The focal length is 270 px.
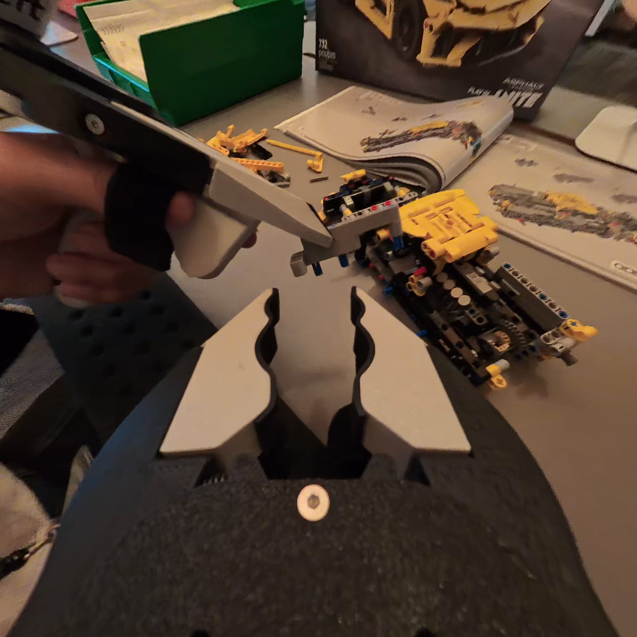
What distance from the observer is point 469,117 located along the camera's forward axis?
0.327 m

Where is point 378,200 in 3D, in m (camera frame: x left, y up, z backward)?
(-0.062, 0.121, -0.275)

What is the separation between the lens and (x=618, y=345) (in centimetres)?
21.1

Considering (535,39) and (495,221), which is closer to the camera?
(495,221)

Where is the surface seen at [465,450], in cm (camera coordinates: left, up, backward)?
(-3.4, -3.1, -6.2)

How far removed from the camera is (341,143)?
372 millimetres

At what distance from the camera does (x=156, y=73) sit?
34.7 centimetres

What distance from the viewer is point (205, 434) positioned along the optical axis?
0.215ft

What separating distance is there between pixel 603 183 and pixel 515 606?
457 mm

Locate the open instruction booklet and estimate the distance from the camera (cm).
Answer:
(413, 138), 32.6 cm

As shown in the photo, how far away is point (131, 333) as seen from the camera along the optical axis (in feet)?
0.669

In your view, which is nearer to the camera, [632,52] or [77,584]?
[77,584]

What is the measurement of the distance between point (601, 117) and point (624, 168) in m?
0.126

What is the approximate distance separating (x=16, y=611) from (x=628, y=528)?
13.18 inches

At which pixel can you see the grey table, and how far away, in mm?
[557, 425], 183 mm

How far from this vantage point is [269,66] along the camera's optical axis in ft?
1.455

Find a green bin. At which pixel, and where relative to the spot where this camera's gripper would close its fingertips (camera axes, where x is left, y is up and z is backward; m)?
[220, 62], offset (0.142, 0.359, -0.238)

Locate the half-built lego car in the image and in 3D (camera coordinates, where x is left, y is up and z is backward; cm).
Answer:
[458, 293], at (-10.2, 1.8, -19.4)

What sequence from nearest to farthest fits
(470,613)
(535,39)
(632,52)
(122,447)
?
1. (470,613)
2. (122,447)
3. (535,39)
4. (632,52)

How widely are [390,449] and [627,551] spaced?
0.200m

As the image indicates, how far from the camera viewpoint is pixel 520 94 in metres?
0.375
